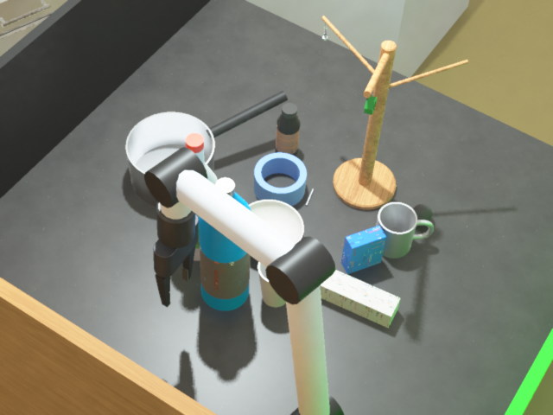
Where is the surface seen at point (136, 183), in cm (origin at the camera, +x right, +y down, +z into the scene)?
(-26.9, -4.6, 192.3)

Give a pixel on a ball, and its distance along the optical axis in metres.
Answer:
(423, 212), 1.914 metres

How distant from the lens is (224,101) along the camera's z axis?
83.40 inches

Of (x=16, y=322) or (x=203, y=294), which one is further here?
(x=203, y=294)

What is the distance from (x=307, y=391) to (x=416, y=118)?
33.55 inches

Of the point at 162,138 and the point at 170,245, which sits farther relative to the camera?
the point at 162,138

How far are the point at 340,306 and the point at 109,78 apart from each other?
0.696 metres

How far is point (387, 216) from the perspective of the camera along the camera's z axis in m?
1.901

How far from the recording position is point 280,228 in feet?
6.294

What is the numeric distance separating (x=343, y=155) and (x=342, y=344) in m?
0.441

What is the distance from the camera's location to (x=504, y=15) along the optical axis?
11.282 feet

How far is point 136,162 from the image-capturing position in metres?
2.002

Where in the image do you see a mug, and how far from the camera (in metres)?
[400,222], 1.914 metres

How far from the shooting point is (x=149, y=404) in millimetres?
1141

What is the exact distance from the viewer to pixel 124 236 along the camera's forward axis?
1898 millimetres

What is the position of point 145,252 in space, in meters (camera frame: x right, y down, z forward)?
(-0.246, 0.085, 1.877)

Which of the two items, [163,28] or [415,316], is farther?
[163,28]

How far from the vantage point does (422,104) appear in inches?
84.16

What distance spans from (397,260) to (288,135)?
0.329 metres
